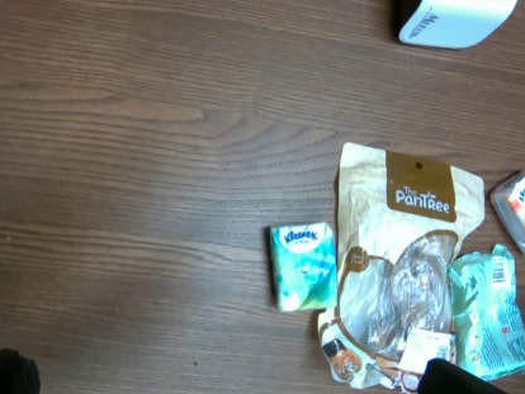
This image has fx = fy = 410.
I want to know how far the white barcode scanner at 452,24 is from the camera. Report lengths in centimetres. Close to 38.1 centimetres.
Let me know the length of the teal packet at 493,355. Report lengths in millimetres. Around 118 millimetres, longest side.
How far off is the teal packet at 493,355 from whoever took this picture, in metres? Estimated at 0.386 metres.
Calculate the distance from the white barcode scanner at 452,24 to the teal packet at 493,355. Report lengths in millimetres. Approximately 314 millimetres.
